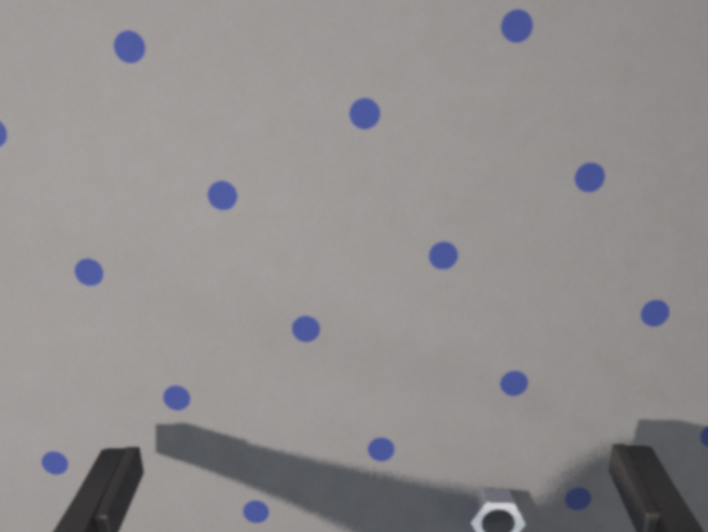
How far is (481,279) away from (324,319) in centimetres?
3.1

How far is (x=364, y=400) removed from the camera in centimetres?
14.3

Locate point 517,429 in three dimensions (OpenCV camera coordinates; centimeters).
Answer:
(3.3, 3.3, 14.4)

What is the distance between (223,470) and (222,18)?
89 millimetres

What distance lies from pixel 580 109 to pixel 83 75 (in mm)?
88

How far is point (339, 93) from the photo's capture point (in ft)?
0.414

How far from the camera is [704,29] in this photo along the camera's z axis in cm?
12.2

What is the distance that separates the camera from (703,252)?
0.133 metres

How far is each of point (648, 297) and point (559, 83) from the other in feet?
0.146

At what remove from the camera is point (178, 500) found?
0.150m

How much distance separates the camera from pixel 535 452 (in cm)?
14.5

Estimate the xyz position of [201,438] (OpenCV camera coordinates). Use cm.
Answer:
(-3.1, 3.5, 14.6)

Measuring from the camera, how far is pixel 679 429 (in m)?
0.143

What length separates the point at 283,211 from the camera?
0.434 feet
